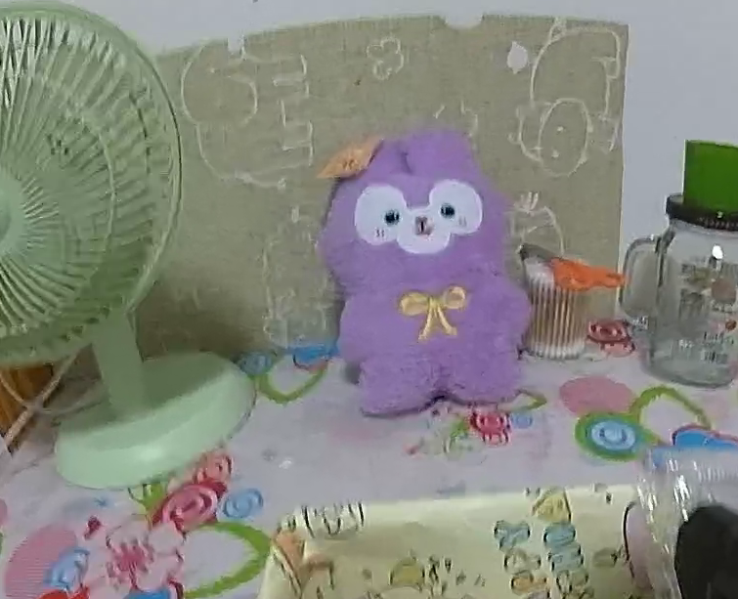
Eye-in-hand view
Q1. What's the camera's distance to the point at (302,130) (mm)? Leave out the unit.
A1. 493

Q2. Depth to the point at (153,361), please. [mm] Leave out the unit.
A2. 513

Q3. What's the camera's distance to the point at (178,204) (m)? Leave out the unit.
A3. 0.330

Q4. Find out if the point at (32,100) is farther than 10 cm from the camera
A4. Yes

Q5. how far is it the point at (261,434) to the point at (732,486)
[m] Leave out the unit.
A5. 0.362

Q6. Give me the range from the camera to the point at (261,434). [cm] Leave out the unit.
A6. 41.9

